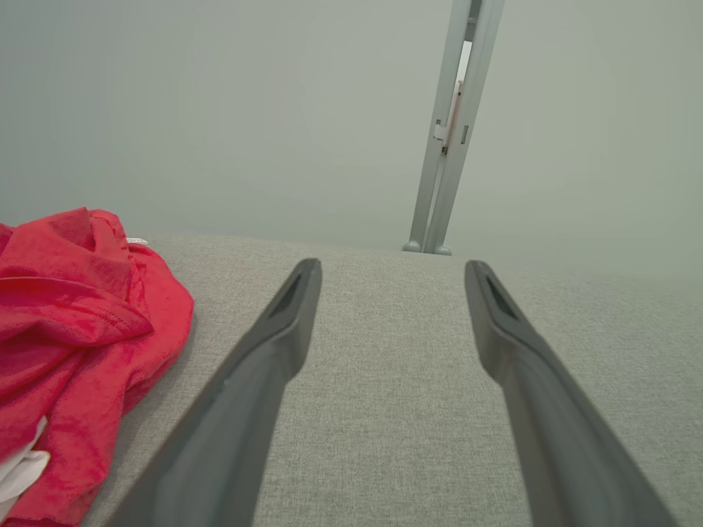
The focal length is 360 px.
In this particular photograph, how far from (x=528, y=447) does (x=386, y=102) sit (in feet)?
2.23

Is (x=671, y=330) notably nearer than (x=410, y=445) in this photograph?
No

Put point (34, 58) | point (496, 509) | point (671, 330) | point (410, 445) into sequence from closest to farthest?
point (496, 509) → point (410, 445) → point (671, 330) → point (34, 58)

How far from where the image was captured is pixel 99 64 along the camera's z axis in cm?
63.2

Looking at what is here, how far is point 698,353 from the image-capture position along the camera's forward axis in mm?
328

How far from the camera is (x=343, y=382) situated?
0.878 ft

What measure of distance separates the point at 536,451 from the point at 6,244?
0.31m

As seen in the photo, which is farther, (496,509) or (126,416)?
(126,416)

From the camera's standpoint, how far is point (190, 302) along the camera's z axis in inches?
11.88

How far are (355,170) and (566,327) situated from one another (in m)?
0.50

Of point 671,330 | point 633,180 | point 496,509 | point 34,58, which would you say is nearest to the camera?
point 496,509

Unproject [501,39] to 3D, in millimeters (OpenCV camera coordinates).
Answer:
(263, -394, 588)

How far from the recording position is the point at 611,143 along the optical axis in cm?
66.8

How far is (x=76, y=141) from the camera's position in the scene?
0.70 m

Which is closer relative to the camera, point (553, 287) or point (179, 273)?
point (179, 273)

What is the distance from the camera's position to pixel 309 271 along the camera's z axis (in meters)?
0.10

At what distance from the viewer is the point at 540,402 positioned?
0.209ft

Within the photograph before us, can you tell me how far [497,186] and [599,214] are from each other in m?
0.25

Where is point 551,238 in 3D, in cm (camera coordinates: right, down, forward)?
(45.6, -5.8, 77.7)

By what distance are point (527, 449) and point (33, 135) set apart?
3.081 feet

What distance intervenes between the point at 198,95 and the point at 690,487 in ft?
2.66

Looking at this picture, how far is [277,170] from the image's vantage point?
2.374 feet

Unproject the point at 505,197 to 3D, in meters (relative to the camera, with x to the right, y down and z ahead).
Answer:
(0.328, -0.142, 0.732)
